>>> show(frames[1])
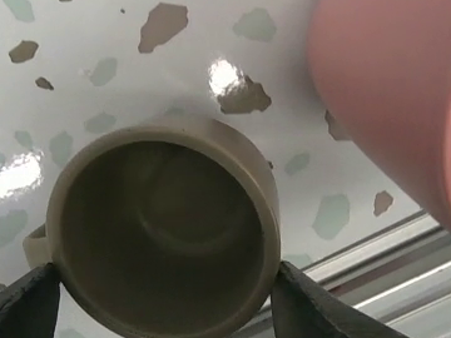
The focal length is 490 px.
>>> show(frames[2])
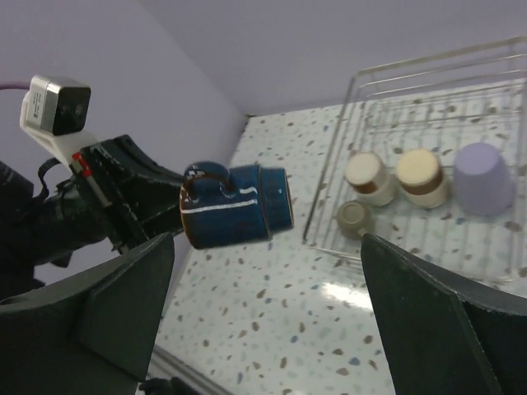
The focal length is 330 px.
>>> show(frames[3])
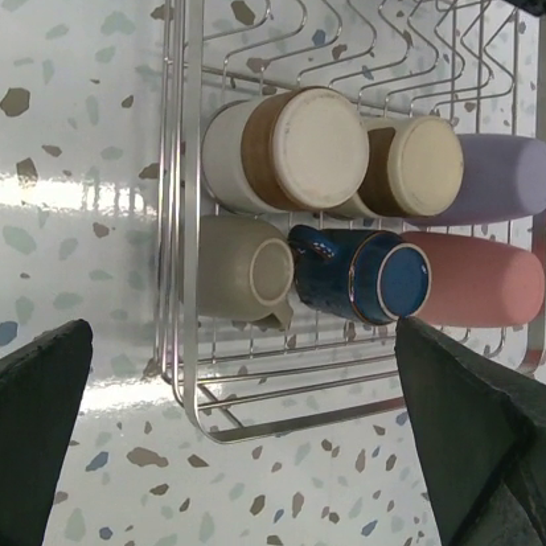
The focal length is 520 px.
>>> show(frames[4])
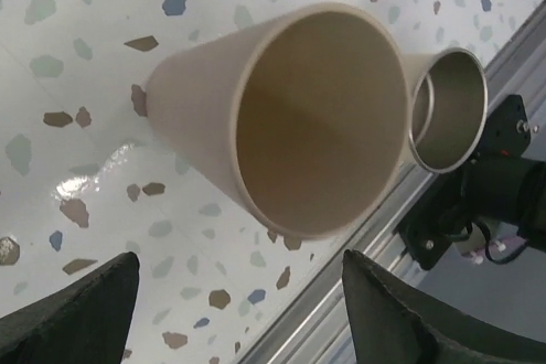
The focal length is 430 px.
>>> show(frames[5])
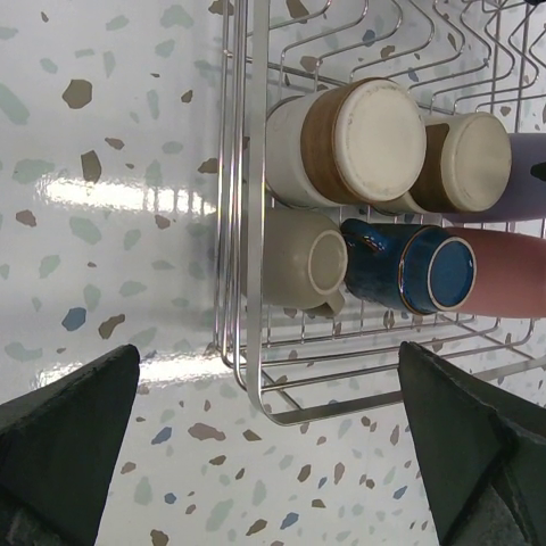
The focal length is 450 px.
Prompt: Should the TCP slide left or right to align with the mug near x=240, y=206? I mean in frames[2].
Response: left

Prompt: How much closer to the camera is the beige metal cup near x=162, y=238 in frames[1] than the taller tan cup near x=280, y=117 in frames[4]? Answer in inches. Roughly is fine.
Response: 2 inches

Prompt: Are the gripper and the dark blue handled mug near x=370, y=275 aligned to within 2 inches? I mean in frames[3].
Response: no

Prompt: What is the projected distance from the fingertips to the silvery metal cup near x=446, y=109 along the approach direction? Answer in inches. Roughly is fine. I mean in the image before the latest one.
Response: 6 inches

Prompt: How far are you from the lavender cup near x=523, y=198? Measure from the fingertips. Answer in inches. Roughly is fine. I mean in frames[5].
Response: 11 inches

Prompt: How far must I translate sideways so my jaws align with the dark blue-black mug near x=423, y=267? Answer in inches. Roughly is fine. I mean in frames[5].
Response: right by 4 inches

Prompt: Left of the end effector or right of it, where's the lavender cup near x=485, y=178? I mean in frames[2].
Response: right

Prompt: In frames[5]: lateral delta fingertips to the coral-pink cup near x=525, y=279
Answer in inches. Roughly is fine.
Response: right by 7 inches

